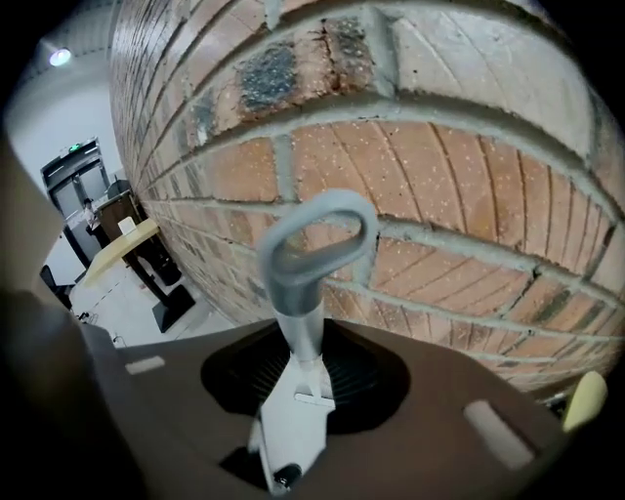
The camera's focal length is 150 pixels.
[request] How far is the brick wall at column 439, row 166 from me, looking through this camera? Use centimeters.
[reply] 4.9 cm.
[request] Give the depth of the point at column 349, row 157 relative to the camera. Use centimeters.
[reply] 6.8 cm.
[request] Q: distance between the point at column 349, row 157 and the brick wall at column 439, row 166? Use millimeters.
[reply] 44 mm.
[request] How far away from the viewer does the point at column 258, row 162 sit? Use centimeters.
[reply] 9.6 cm.
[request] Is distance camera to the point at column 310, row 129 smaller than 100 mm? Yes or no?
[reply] Yes.
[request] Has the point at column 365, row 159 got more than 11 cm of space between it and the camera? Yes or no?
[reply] No.
